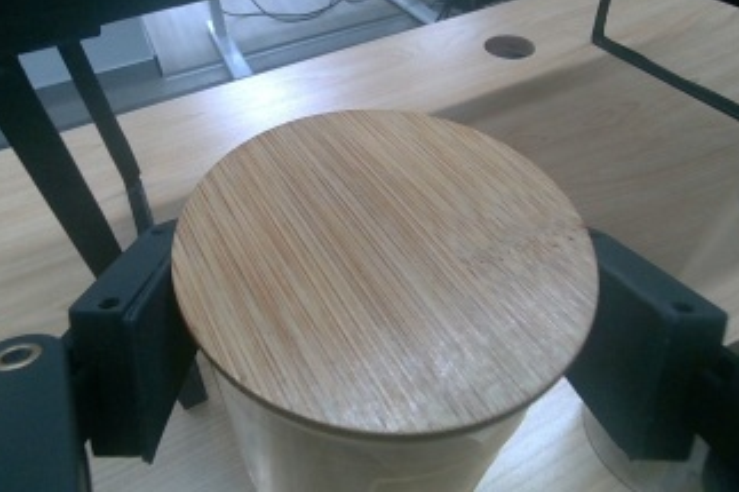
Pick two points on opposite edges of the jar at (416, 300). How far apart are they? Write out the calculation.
Actual size ≈ 5.3 cm
Opposite edges: (177, 300), (596, 300)
Size in pixels = 596 − 177 = 419 px
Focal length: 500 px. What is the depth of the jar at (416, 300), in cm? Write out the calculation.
Distance = focal length × actual size / size in pixels = 500 × 5.3 / 419 = 6.3 cm
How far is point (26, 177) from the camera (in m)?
0.408
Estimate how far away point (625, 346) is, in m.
0.073
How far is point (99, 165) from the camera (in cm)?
41.1
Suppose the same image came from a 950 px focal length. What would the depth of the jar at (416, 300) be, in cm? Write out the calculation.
Distance = focal length × actual size / size in pixels = 950 × 5.3 / 419 = 12.0 cm
